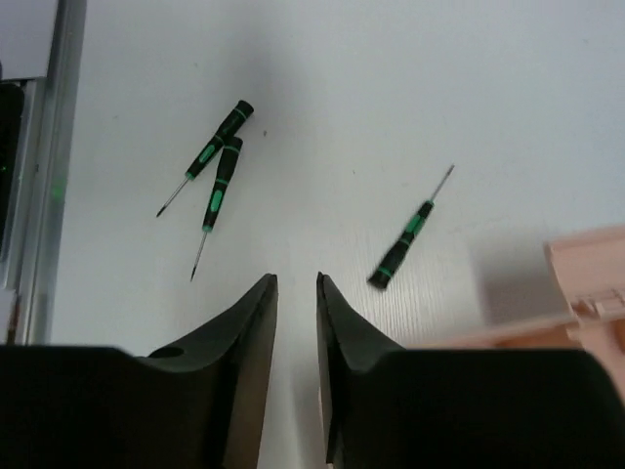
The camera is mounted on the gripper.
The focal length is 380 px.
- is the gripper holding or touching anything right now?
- No, the gripper's jaws are empty and not visibly touching anything.
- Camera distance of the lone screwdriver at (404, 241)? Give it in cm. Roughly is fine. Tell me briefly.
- It's about 36 centimeters away.
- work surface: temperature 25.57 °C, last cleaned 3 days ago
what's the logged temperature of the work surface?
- 25.57 °C
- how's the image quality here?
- Slightly soft and dim
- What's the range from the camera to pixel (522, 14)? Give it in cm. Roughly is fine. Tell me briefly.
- It's roughly 43 centimeters from the lens.
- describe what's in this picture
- Three small green-and-black screwdrivers lie on a pale surface, with black gripper jaws at the bottom and part of a pinkish-orange box at the lower right.
